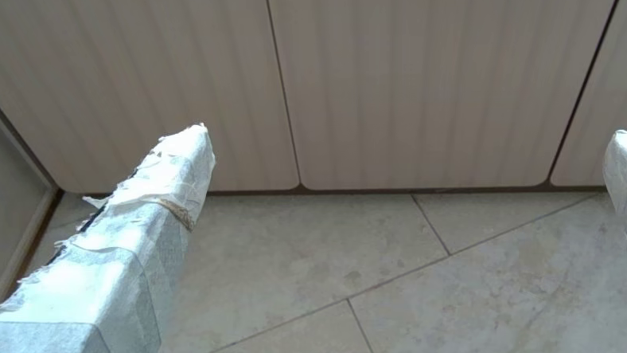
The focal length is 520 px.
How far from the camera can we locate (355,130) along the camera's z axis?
805mm

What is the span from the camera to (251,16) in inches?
26.02

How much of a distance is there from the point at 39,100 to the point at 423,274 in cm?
64.5

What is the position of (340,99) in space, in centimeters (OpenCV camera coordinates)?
(4.1, -11.2, 75.7)

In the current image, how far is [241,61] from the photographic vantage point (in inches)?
28.29

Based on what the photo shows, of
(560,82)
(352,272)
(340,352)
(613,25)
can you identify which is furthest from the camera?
(352,272)

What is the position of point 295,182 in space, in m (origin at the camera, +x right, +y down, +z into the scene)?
(-0.029, 0.010, 0.916)

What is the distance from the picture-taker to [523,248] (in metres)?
0.859

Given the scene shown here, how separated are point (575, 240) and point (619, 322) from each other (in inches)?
6.12

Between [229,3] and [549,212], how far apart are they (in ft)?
2.119

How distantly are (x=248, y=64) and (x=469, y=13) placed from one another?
0.299 metres

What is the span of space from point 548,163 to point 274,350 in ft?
1.745

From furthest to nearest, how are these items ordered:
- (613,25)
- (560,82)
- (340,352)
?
(340,352)
(560,82)
(613,25)

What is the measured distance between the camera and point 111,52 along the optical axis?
72.5 centimetres

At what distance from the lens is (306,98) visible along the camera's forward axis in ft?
2.499

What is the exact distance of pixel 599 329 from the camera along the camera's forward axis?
75.1 centimetres

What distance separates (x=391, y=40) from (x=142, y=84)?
357 millimetres

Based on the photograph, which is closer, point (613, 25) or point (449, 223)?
point (613, 25)

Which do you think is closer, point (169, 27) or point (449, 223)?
point (169, 27)

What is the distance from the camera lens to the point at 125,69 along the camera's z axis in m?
0.746

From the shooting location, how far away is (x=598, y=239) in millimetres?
854

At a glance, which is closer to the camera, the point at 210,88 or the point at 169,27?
the point at 169,27

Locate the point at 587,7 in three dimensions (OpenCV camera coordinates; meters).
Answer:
(0.339, -0.209, 0.612)
